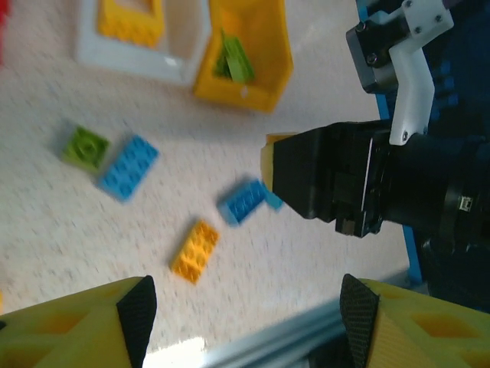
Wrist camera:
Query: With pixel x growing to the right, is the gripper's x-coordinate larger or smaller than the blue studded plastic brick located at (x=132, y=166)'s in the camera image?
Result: larger
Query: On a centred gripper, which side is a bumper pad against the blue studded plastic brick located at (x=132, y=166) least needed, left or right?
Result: right
